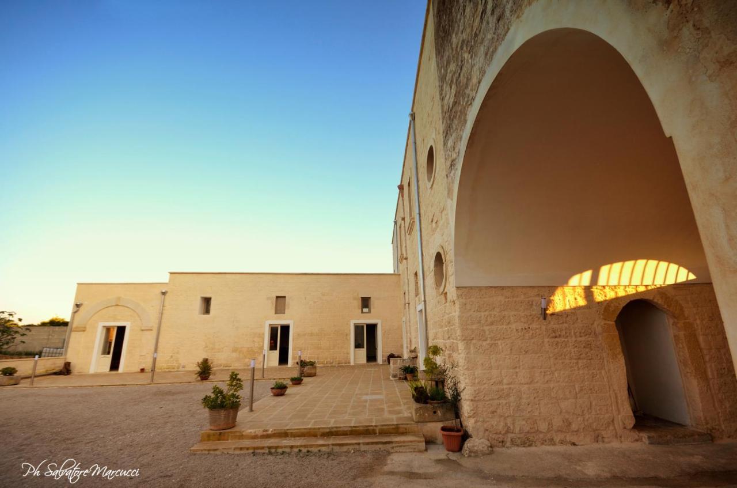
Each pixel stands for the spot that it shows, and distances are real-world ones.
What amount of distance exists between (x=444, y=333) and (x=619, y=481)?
2960 millimetres

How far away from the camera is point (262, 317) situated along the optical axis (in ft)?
54.7

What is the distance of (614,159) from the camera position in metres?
3.90

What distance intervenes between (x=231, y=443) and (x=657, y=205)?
23.8 feet

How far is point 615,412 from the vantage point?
4754mm

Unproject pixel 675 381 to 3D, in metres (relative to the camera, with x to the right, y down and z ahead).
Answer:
(4.92, 2.21, 5.11)

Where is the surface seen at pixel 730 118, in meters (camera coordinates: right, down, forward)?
(1.21, -0.42, 1.07)

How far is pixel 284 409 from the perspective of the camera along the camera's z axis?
21.8 feet

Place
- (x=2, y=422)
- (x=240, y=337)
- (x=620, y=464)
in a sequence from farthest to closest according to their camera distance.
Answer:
(x=240, y=337) > (x=2, y=422) > (x=620, y=464)

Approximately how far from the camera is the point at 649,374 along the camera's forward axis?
5664mm

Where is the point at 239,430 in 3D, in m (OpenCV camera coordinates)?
(-2.09, 3.01, 5.14)

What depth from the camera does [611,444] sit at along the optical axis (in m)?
4.64

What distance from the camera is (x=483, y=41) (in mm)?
3666

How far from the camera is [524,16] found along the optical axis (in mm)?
2656

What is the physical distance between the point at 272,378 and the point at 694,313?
1241cm

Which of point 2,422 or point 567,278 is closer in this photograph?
point 567,278

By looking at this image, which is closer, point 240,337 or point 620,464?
point 620,464

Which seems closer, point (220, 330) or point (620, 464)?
point (620, 464)

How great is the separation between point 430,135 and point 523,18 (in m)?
4.54

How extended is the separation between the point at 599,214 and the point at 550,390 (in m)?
2.72

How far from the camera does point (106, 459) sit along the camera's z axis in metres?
4.62

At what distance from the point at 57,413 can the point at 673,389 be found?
12673 mm

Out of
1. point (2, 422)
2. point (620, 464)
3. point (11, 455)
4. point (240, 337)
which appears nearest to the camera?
point (620, 464)
